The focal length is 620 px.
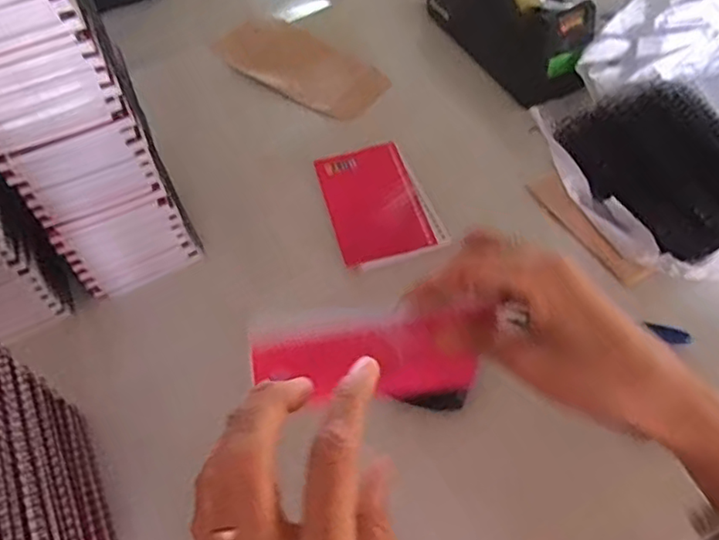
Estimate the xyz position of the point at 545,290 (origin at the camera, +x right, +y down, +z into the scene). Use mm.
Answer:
(87, 9, 290)

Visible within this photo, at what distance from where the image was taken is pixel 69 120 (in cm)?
39.1

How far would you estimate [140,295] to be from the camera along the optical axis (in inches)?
19.88

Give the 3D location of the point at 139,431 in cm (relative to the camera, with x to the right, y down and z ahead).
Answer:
(-15.6, 11.4, 43.3)

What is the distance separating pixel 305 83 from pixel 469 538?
0.484 m

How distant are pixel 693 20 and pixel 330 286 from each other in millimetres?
382

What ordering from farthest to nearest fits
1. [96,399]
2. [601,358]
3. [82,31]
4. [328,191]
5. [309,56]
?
[309,56]
[328,191]
[96,399]
[82,31]
[601,358]

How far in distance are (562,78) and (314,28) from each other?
0.313 meters

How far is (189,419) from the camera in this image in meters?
0.441

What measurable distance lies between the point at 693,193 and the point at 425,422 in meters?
0.273

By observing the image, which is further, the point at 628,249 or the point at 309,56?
the point at 309,56

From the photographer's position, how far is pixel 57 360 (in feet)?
1.516

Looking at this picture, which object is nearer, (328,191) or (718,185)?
(718,185)

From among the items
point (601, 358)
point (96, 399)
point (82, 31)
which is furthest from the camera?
point (96, 399)

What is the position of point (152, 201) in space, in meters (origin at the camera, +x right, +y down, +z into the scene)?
(-0.156, -0.052, 0.461)

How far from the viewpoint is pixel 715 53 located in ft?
1.825

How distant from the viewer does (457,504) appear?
404 millimetres

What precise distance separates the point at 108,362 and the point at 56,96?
20.0 cm

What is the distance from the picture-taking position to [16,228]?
0.438m

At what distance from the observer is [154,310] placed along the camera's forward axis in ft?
1.631

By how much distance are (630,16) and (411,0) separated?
0.251m

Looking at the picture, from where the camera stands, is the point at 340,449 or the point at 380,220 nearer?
the point at 340,449

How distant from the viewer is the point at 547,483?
0.401 m
